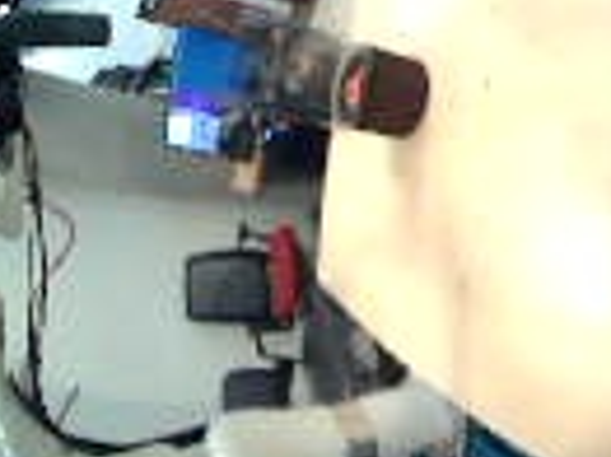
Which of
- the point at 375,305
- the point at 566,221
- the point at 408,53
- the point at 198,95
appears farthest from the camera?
the point at 198,95

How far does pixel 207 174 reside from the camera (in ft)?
9.57

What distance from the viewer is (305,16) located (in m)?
3.98

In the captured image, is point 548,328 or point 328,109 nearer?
point 548,328

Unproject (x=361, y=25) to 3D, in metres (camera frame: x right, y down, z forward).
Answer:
(0.088, -0.419, 0.669)

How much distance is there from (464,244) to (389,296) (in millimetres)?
190

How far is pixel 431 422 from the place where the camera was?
0.46 m

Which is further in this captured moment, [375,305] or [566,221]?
[375,305]

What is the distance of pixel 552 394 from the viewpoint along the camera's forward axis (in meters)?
0.26

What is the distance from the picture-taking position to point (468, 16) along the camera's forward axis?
34.1 cm

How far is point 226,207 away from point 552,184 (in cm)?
278.0

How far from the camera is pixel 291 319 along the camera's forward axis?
2240 millimetres

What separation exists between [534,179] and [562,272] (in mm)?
88

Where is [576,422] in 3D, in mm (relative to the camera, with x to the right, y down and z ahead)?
(199, 190, 238)

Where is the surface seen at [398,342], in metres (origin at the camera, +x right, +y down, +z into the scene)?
(0.121, 0.169, 0.516)

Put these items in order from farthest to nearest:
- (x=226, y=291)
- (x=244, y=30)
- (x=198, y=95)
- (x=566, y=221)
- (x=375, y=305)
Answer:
(x=226, y=291), (x=198, y=95), (x=375, y=305), (x=244, y=30), (x=566, y=221)

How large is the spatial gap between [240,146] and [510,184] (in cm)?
129.7

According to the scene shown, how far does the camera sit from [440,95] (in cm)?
39.8

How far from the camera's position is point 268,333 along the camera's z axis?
239.2 centimetres

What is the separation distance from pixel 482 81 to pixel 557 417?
352mm

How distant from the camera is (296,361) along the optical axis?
184.6 cm

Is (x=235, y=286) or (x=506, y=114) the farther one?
(x=235, y=286)

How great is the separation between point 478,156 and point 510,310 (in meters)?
0.16
